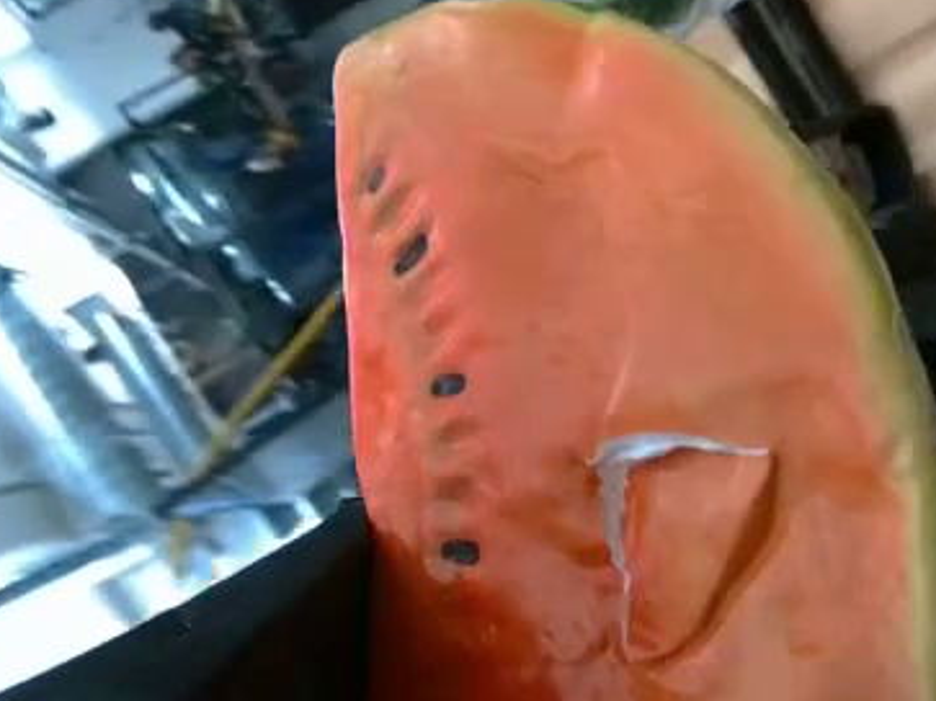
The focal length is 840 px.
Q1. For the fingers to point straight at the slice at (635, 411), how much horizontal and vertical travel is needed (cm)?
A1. Left 0.5 cm; up 2.5 cm.

